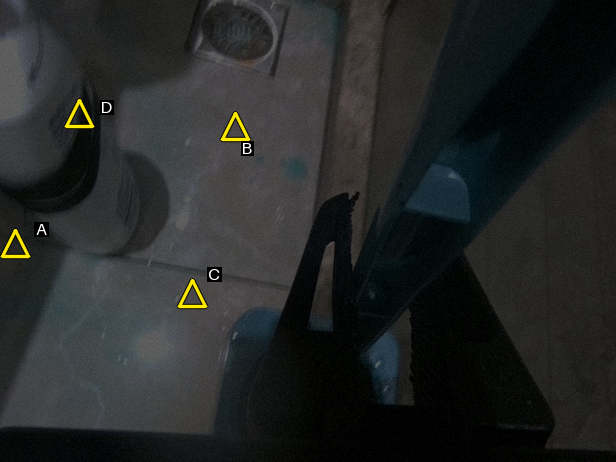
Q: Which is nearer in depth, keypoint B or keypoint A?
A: keypoint A
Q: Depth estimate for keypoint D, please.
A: 26 cm
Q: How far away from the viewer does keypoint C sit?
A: 38 cm
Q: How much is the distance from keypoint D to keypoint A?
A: 18 cm
